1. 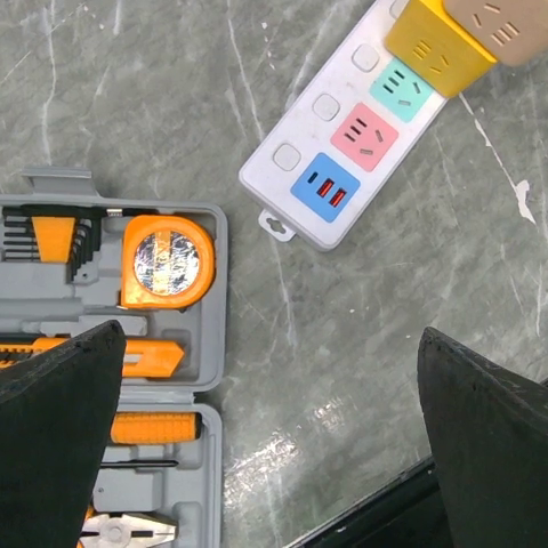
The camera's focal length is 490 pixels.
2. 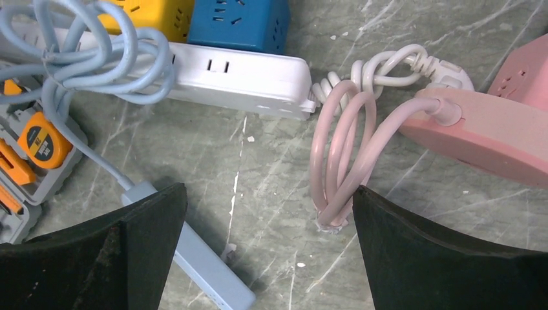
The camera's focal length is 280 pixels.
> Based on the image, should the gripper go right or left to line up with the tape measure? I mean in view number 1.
left
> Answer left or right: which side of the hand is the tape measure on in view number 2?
left
